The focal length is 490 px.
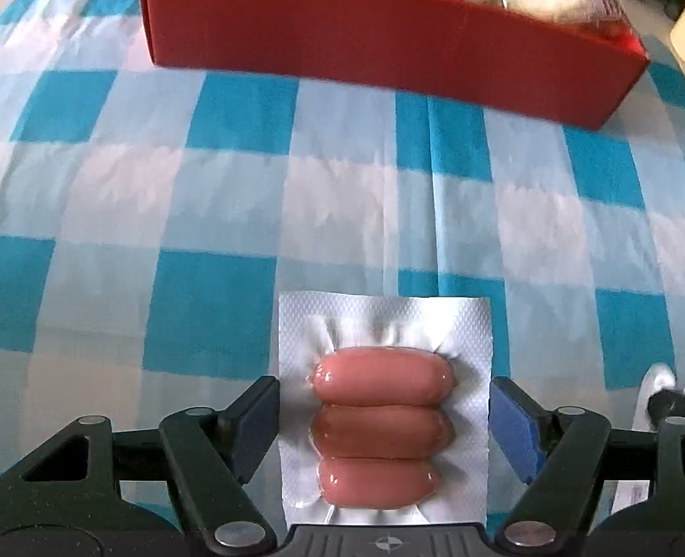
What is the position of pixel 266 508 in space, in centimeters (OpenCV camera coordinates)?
(-3.2, 9.1, 17.9)

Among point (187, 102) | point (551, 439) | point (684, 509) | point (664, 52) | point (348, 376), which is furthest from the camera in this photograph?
point (664, 52)

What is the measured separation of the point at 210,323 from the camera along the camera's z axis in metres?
0.204

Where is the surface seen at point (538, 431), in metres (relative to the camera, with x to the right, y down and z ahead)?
(0.043, 0.035, 0.101)

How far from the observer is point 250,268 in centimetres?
21.5

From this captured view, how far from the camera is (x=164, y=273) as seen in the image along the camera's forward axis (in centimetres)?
20.9

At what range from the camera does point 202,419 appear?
103 millimetres

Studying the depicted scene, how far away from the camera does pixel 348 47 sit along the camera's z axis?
9.48 inches

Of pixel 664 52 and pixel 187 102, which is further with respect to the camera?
pixel 664 52

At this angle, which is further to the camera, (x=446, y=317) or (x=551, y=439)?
(x=446, y=317)

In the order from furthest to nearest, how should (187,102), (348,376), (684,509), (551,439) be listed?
(187,102) → (348,376) → (551,439) → (684,509)

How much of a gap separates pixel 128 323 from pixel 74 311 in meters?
0.028

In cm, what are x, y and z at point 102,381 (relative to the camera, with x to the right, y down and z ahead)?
(-10.3, 4.3, 18.8)

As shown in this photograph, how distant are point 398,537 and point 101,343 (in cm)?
17.4

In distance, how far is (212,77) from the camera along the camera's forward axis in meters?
0.254

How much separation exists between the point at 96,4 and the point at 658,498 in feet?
1.253

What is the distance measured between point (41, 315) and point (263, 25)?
17.8cm

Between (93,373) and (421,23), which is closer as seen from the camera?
(93,373)

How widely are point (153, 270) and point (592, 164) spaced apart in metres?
0.254

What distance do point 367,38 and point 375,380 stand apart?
180mm

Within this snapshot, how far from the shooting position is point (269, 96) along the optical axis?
25.4 centimetres

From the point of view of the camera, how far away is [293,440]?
14.4 cm

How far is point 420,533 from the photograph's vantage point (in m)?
0.060
